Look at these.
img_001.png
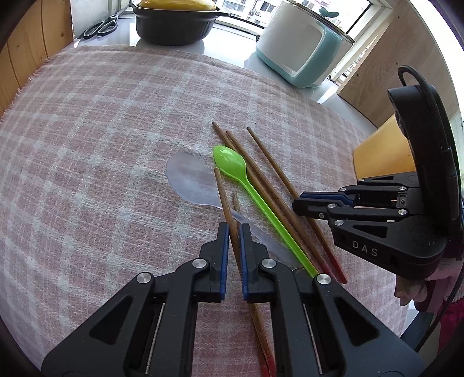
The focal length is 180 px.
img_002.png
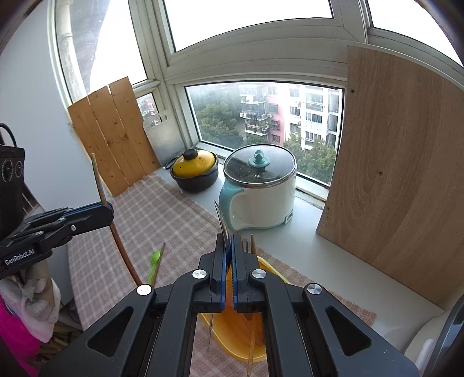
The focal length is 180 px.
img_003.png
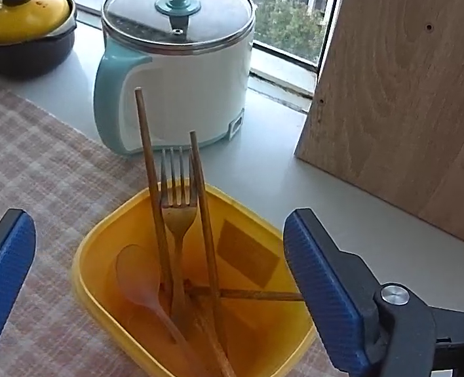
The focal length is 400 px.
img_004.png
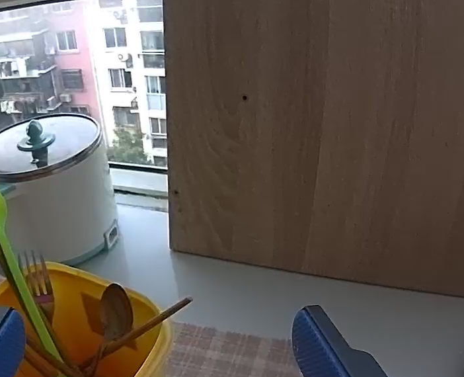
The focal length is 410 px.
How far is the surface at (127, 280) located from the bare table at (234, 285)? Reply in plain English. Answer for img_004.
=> They're about 13.1cm apart.
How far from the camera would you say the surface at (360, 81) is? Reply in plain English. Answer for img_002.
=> About 18.1cm.
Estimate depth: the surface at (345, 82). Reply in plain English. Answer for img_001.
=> About 34.3cm from the camera.
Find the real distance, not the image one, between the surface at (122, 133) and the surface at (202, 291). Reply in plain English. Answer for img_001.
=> Roughly 15.8cm.
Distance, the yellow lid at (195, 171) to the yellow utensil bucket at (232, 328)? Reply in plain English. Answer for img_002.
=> Just about 43.7cm.
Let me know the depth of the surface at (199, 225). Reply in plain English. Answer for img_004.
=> About 50.1cm from the camera.
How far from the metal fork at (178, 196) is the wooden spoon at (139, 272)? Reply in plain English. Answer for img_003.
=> Around 6.9cm.
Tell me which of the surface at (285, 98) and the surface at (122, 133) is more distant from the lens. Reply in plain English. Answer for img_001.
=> My answer is the surface at (285, 98).
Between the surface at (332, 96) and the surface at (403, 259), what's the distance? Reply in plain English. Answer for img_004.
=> Roughly 21.1cm in a straight line.
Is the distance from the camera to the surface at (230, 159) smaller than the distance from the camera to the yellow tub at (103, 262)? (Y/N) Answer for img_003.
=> N
